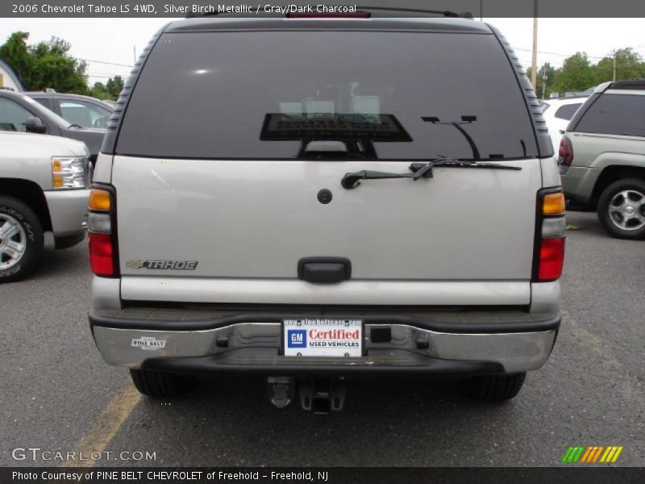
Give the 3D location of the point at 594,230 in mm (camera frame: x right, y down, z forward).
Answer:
(3832, -165, 8695)

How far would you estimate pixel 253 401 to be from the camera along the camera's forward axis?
3.38 metres

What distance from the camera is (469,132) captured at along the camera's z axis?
98.1 inches

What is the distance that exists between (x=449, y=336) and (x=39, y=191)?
4821 millimetres

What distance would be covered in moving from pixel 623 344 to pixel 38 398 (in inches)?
148

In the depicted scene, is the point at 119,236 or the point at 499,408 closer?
the point at 119,236

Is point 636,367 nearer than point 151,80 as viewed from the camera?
No

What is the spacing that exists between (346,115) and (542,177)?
827 mm

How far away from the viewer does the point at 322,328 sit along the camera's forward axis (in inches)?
97.2

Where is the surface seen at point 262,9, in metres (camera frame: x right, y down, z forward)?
(-0.30, -1.17, 3.09)

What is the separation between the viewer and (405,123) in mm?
2498

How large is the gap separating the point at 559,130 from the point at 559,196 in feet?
28.3

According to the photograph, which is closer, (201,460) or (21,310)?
(201,460)

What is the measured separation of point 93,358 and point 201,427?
126 centimetres

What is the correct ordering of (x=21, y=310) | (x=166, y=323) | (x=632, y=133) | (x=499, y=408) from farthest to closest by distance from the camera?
(x=632, y=133) → (x=21, y=310) → (x=499, y=408) → (x=166, y=323)

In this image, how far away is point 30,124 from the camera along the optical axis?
22.3ft

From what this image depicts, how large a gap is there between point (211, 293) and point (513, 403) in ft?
6.08

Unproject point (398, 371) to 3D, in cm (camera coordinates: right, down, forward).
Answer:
(30, 51, 242)

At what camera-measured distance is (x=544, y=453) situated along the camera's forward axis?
2869 mm

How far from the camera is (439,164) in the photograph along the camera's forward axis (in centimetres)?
243

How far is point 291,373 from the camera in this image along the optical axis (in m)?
2.44

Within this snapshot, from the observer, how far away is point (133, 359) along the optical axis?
2527mm

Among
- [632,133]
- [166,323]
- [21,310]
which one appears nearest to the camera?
[166,323]
